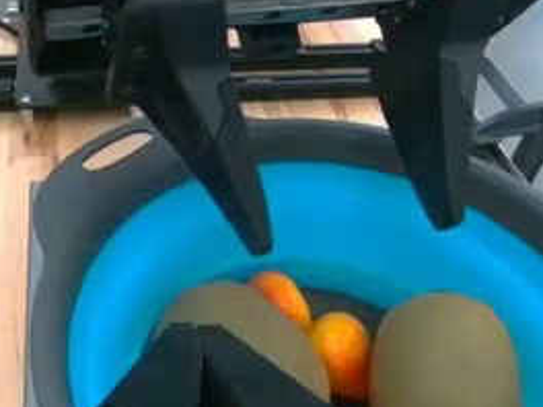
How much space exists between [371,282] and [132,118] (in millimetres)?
400

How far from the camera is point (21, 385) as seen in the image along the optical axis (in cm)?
41.9

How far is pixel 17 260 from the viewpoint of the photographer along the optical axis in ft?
1.62

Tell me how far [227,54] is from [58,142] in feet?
1.45

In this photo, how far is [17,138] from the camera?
0.60 m

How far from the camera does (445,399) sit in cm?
23.8

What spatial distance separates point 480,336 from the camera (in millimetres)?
251

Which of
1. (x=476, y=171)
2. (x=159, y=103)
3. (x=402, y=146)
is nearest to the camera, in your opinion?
(x=159, y=103)

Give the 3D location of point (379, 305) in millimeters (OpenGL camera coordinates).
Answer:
(45, -44, -299)

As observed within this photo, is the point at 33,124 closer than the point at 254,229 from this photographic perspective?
No

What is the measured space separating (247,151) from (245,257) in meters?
0.09

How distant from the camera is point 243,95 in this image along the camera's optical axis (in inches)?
27.23

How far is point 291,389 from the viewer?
0.262 ft

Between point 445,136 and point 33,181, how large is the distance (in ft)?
1.33

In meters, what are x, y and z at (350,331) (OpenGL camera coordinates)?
(0.030, -0.052, -0.275)

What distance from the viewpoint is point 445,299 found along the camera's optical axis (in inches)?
10.22

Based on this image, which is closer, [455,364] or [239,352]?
[239,352]

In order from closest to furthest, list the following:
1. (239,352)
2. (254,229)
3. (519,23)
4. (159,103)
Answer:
(239,352) → (254,229) → (159,103) → (519,23)

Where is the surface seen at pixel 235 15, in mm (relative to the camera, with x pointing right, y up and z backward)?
(-13, 61, -222)

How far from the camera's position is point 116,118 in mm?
640

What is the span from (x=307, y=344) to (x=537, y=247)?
9.2 cm

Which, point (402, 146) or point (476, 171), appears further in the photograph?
point (476, 171)

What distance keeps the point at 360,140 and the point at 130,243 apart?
0.345ft
